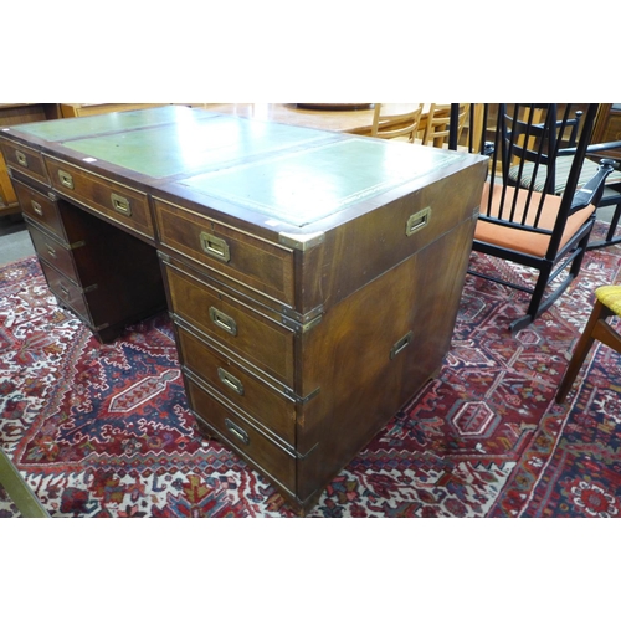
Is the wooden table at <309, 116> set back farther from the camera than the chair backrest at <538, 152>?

Yep.

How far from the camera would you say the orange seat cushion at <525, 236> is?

Close to 265 centimeters.

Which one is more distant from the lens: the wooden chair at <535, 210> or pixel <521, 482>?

Probably the wooden chair at <535, 210>.

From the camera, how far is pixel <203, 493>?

I'd say 209 centimeters.

